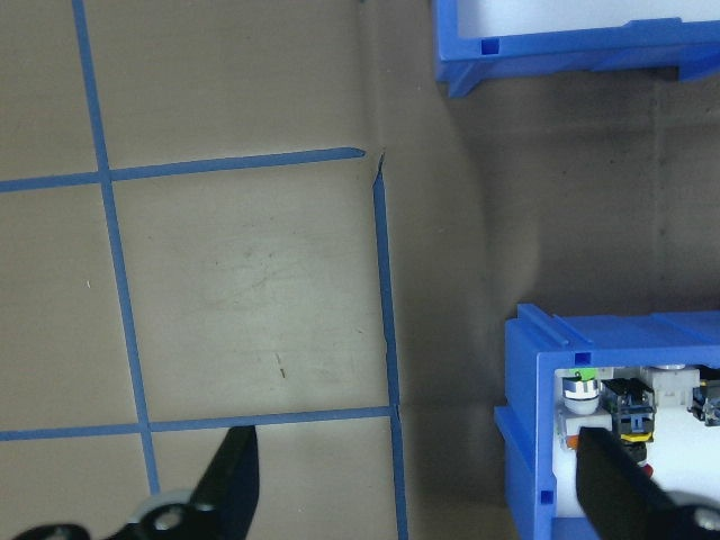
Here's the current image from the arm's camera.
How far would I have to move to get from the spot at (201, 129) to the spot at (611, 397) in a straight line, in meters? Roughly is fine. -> Around 0.41 m
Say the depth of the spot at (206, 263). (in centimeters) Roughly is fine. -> Around 47 cm
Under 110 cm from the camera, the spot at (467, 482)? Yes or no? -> Yes
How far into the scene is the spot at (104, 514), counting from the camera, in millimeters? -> Around 515 mm
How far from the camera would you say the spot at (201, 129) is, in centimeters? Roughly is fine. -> Around 45 cm
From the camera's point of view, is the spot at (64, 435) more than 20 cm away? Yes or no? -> Yes
